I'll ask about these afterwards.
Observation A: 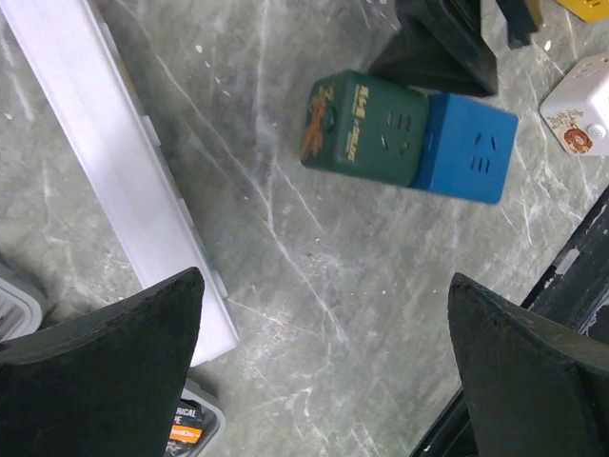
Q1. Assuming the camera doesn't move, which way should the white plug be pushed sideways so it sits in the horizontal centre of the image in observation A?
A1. left

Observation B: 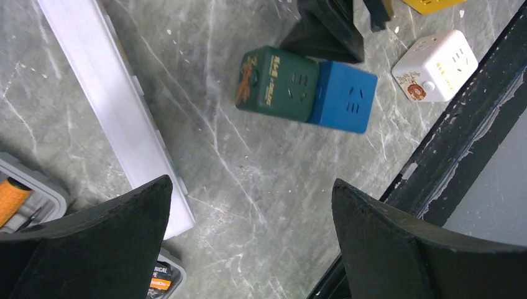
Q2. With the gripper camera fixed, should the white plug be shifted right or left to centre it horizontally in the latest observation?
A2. left

